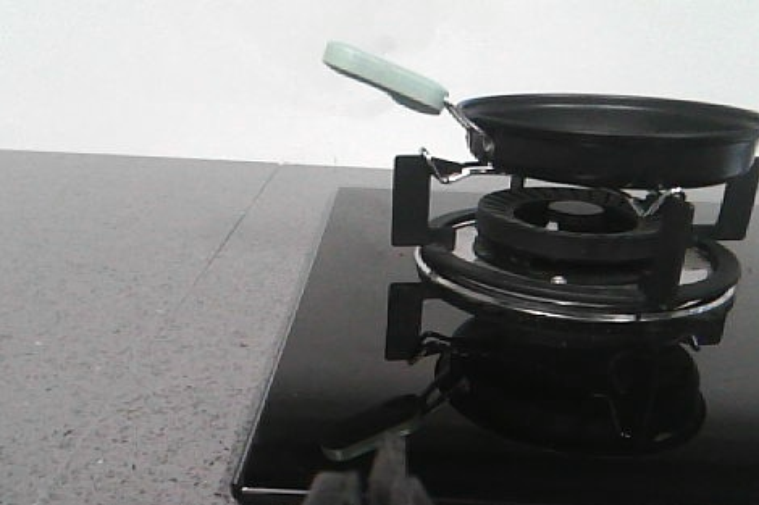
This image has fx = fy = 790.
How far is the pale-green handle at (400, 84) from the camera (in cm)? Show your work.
Real size ≈ 6.2 cm
Opposite edges: (325, 52), (444, 103)
Apparent size = √((444 - 325)² + (103 - 52)²) = 129 px
Distance from the camera = focal length × real size / apparent size = 790 × 6.2 / 129 = 38.0 cm
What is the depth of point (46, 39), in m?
0.680
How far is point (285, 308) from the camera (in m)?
0.404
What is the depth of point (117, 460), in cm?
27.1
